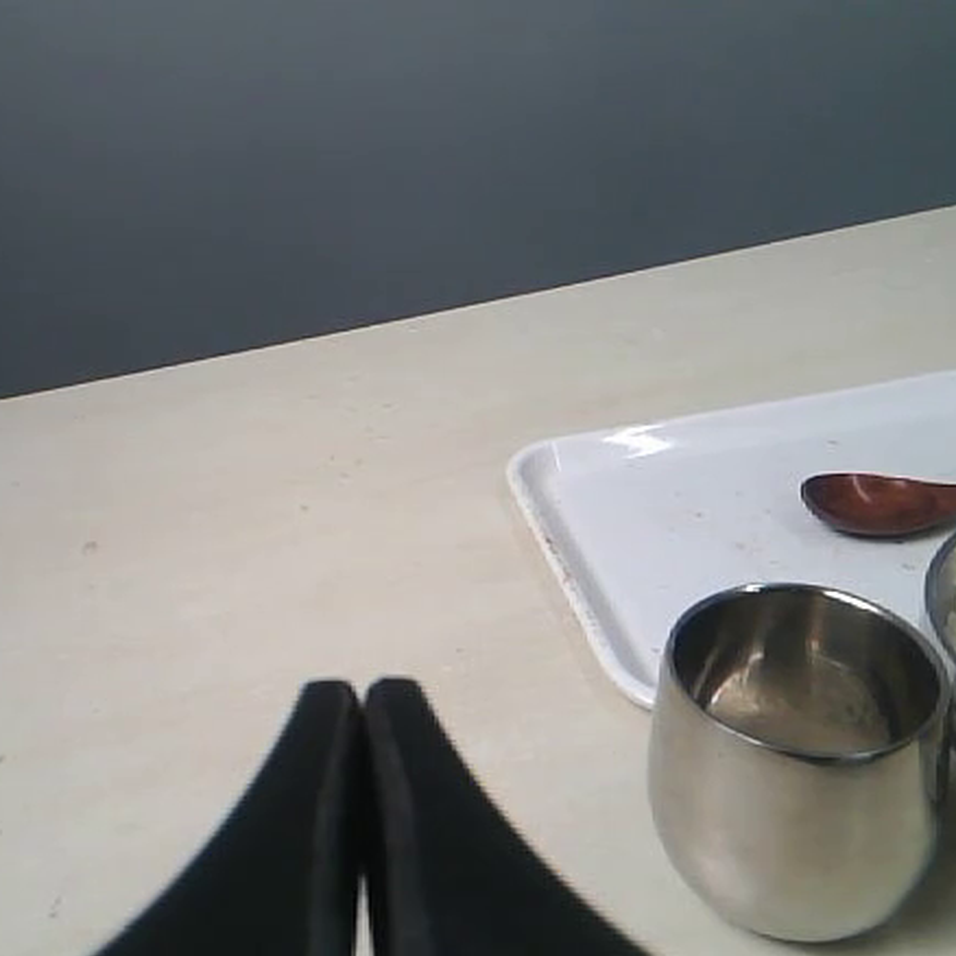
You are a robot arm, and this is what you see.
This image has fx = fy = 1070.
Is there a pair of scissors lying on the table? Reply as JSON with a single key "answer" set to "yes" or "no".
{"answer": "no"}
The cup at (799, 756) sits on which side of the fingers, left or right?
right
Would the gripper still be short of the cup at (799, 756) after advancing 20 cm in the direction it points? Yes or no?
no
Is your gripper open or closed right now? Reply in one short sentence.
My gripper is closed.
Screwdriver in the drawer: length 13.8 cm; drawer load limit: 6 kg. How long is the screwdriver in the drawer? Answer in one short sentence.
The screwdriver in the drawer is 13.8 cm long.
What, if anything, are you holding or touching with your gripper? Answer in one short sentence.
I'm not holding or touching anything with my gripper.
